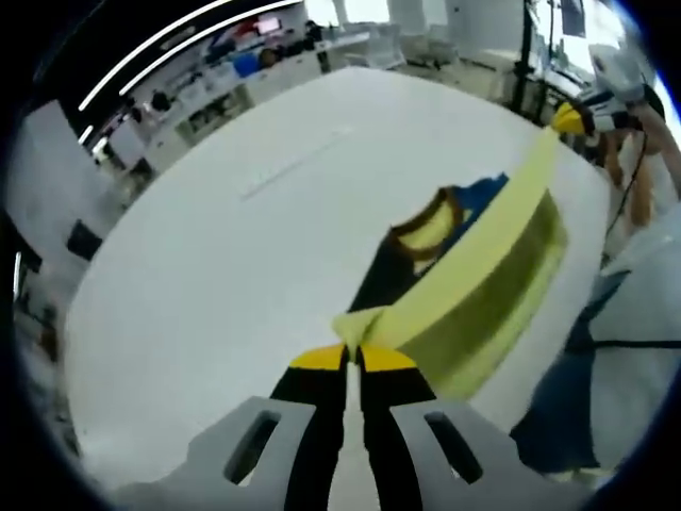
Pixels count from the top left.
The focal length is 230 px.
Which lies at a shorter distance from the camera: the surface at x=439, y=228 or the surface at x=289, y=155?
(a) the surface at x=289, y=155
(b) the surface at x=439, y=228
b

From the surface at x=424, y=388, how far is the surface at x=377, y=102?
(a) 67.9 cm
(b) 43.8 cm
a

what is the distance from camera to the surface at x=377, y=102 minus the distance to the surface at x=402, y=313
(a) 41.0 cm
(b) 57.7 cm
a

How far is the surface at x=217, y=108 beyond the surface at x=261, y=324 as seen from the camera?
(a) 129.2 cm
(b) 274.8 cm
b

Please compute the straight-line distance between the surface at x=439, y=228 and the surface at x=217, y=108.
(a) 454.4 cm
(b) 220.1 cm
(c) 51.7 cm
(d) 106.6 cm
a

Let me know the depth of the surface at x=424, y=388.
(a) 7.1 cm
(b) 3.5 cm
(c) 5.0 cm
a

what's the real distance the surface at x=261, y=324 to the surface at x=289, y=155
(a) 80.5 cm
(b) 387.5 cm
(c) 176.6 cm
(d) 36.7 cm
d

